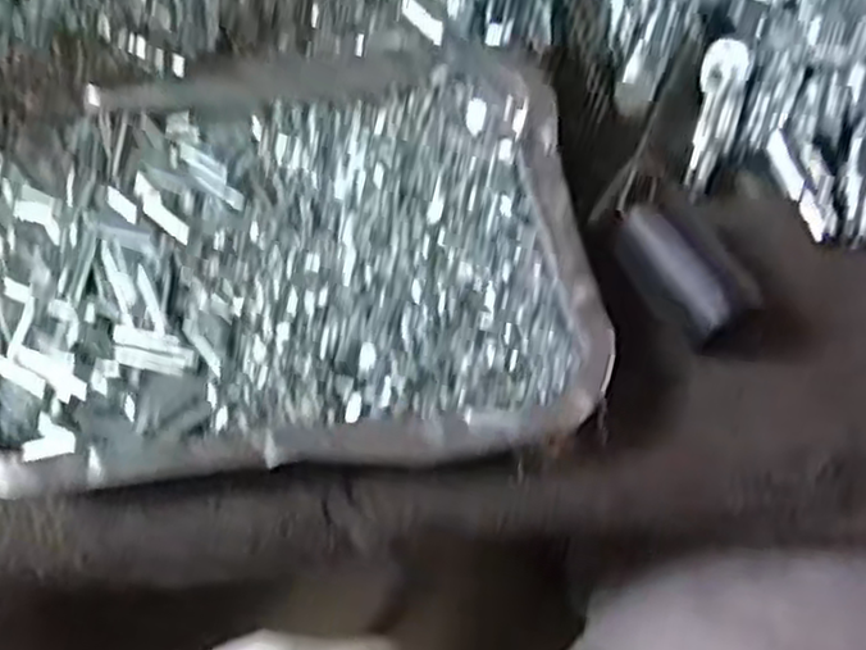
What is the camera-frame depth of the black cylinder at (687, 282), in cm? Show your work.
Edge pixels: (627, 207), (732, 325)
Real span across the view ≈ 6.5 cm
Span in the image = √((732 - 627)² + (325 - 207)²) = 158 px
Focal length ≈ 930 px
Depth = focal length · real span / span in the image = 930 · 6.5 / 158 = 38.3 cm
